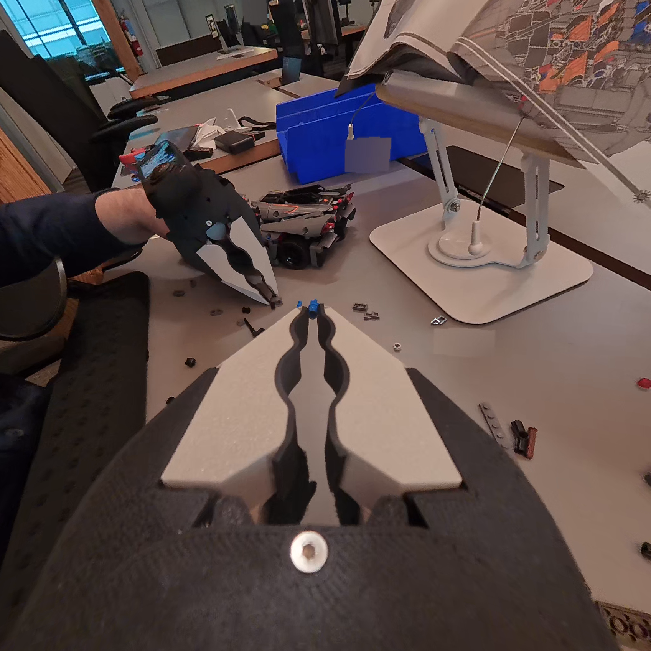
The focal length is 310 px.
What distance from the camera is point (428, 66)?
11.12 inches

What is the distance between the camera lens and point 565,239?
388 millimetres

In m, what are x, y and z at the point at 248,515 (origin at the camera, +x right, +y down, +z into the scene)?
(-0.015, 0.036, 0.056)

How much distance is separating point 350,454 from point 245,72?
2.138 meters

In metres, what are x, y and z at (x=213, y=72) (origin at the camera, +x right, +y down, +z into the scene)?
(-0.553, -1.232, 1.552)

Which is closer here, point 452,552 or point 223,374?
point 452,552

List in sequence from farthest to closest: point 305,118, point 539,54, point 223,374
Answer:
1. point 305,118
2. point 539,54
3. point 223,374

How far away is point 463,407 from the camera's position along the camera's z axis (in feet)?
0.850

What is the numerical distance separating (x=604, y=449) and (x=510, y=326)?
123mm

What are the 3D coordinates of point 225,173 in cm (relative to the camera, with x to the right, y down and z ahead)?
(-24.6, -36.6, 76.2)

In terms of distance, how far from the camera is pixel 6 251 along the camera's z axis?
37.5 centimetres

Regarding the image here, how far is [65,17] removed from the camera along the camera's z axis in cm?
434.1

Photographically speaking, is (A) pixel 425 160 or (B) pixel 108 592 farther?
(A) pixel 425 160

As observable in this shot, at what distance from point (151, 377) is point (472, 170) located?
589mm

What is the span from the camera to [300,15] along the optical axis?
477.8 centimetres

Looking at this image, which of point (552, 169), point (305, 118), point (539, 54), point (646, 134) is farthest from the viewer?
point (305, 118)

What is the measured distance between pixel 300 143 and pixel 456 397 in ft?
1.688

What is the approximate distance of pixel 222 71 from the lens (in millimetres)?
1563

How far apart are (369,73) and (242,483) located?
46.7 cm

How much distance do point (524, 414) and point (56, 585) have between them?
28.6cm

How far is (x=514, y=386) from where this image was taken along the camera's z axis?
0.871ft

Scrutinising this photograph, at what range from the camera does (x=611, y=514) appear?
195 millimetres
